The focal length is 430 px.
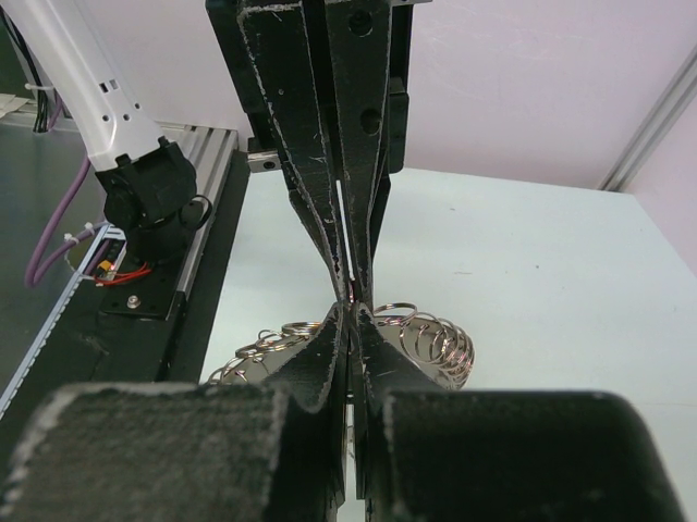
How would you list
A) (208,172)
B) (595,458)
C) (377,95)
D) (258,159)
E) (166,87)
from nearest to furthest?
(595,458), (377,95), (258,159), (208,172), (166,87)

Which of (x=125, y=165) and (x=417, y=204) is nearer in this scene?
(x=125, y=165)

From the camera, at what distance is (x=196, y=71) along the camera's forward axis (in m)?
0.683

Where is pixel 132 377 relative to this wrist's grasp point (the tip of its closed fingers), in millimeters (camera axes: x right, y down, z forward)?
(-215, 95, 264)

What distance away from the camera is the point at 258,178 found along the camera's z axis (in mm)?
671

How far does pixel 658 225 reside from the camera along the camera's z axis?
72.5 centimetres

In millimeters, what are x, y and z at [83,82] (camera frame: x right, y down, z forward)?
(-241, -162, 375)

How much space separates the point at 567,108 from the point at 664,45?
153 mm

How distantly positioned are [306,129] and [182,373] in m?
0.356

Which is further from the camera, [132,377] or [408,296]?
[408,296]

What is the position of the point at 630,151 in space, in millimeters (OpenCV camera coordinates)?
(511, -207, 778)

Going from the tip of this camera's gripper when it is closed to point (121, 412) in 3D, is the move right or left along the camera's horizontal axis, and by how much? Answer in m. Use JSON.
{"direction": "left", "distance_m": 0.017}

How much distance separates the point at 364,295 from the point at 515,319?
0.423m

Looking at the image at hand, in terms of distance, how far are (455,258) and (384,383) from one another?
546 mm

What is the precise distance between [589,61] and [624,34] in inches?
2.16

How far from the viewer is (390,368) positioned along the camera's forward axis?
0.290 ft

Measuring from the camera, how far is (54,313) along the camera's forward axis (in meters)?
0.451

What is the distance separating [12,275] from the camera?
18.85 inches

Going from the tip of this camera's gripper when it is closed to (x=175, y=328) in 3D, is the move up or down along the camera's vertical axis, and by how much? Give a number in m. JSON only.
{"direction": "down", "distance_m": 0.054}

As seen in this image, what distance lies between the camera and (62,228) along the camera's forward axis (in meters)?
0.539

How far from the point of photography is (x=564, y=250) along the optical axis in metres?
0.652

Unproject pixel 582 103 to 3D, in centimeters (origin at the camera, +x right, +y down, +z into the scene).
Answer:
(39.3, -27.5, 72.4)

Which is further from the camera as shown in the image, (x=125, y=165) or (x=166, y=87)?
(x=166, y=87)

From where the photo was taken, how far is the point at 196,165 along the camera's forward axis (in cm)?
67.0

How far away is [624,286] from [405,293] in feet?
1.096

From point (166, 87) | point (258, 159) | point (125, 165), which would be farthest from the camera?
point (166, 87)

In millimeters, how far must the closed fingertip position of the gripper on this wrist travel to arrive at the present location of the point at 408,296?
402
